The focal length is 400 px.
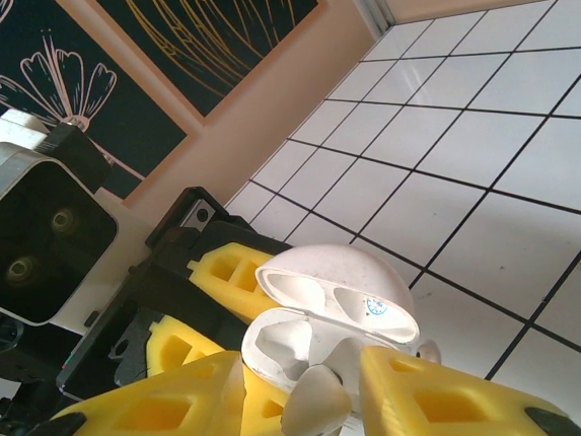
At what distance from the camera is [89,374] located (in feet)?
0.457

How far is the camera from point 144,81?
64.9 centimetres

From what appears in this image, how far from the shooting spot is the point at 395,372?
7.5 cm

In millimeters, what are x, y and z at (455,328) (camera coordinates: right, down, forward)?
(130, 87, 312)

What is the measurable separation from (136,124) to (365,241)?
0.443 metres

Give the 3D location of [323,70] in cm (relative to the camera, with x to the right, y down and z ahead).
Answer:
(6.6, -29.0, 78.7)

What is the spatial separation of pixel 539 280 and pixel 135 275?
28.6 cm

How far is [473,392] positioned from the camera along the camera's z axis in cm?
6.8

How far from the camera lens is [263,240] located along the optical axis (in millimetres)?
142

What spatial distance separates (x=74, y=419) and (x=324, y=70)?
2.627 ft

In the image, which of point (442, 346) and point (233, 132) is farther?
point (233, 132)

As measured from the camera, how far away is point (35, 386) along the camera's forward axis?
0.364 metres

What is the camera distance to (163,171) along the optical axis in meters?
0.700

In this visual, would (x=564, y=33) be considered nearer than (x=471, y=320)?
No

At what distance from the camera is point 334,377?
0.318 feet

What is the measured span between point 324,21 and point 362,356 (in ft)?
2.598
